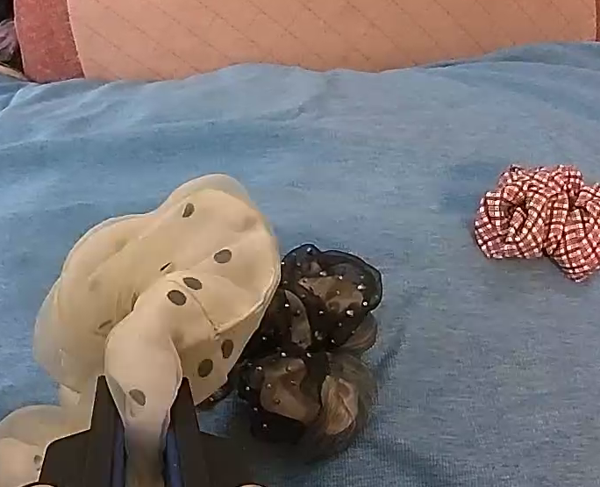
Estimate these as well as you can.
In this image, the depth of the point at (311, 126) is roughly 41.3 cm.
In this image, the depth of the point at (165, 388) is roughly 10.6 cm.
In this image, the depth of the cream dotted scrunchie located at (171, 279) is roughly 12.6 cm.
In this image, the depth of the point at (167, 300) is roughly 12.0 cm.
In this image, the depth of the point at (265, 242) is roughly 14.3 cm.
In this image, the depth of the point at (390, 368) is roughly 23.9 cm.
